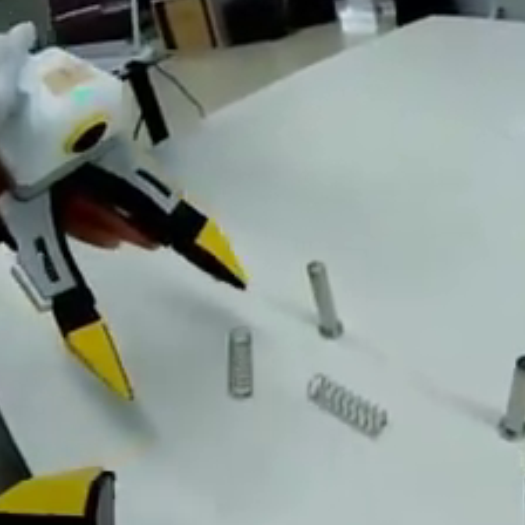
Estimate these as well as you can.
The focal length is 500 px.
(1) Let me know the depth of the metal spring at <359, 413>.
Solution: 27.9 centimetres
